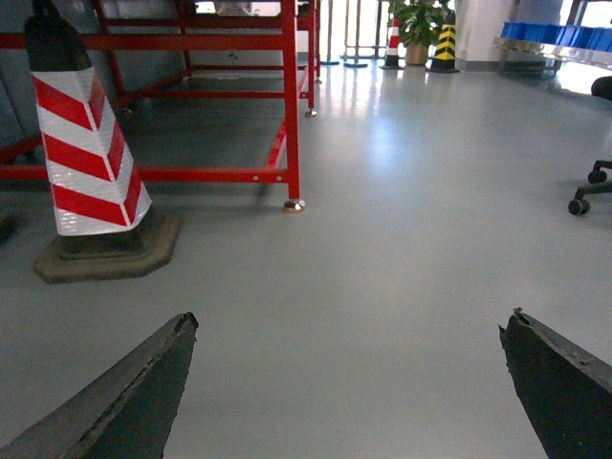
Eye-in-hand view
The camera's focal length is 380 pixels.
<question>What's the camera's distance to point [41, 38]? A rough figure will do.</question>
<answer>about 86 cm</answer>
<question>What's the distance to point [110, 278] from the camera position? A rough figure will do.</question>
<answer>about 104 cm</answer>
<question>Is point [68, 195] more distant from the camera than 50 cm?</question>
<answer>yes</answer>
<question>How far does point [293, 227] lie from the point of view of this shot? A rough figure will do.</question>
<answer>about 129 cm</answer>
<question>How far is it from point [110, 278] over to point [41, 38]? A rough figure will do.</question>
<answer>about 60 cm</answer>
